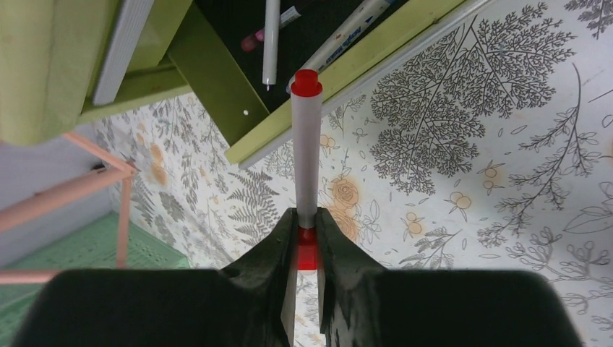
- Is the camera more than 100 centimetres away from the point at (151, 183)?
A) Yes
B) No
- B
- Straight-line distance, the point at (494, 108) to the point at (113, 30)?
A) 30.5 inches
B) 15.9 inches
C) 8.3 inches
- C
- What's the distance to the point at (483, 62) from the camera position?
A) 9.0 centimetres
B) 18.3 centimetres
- B
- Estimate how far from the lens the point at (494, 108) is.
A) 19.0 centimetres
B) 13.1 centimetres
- A
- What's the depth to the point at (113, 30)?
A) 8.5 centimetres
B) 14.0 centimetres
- B
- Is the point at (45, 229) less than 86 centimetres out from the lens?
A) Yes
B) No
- A
